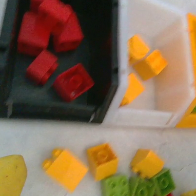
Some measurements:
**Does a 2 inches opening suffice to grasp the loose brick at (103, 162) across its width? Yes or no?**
yes

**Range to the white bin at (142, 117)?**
Around 10.4 inches.

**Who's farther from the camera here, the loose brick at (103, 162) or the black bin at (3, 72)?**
Probably the loose brick.

